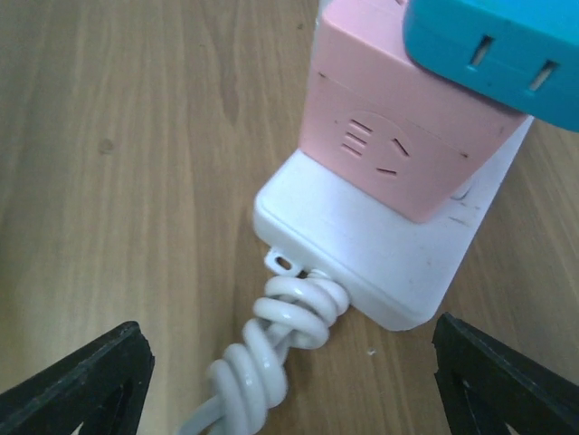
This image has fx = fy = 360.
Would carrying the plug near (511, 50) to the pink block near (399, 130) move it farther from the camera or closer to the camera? Farther
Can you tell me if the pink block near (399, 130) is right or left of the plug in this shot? Left
